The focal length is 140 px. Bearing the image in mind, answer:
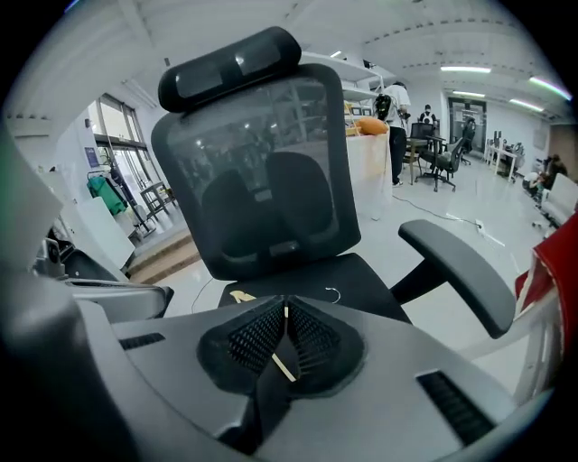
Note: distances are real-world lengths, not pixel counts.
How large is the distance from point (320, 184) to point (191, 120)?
1.250 feet

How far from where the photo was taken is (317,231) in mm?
378

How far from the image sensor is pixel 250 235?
370mm

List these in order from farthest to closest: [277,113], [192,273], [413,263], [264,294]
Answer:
[192,273] > [413,263] > [264,294] > [277,113]

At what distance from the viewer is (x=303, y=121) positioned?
277 millimetres

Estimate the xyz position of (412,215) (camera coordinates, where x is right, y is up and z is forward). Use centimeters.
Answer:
(128.9, 14.5, 112.5)

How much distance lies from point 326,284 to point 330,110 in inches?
18.22

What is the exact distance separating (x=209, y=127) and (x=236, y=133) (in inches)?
2.94

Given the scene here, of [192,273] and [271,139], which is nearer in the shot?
[271,139]

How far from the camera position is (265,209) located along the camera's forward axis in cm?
34.4

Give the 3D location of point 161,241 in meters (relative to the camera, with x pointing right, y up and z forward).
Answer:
(-1.804, -0.175, 1.522)

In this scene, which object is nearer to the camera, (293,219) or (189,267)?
(293,219)

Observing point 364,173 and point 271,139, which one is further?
point 364,173

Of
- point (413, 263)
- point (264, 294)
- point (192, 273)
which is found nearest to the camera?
point (264, 294)

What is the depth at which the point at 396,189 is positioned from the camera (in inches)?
62.22

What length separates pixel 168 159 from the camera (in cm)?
27.8

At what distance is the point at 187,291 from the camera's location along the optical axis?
102.6 centimetres

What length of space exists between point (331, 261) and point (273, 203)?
10.45 inches

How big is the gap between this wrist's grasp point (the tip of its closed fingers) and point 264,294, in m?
0.325

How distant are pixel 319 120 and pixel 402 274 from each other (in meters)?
1.002

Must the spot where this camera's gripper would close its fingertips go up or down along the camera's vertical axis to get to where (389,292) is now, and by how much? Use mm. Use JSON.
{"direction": "down", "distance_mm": 108}

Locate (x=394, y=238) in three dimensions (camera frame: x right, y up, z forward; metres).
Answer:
(0.892, -0.081, 0.977)

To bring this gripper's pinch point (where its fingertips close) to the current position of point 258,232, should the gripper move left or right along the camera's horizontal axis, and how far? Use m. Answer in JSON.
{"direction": "left", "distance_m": 0.073}

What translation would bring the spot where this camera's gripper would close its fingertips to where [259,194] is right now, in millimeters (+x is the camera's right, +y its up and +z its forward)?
(-64, 139, 223)

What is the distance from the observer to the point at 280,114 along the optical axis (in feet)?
0.890

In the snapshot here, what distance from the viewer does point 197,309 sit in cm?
87.1

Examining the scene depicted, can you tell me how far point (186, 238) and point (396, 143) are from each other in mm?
2991
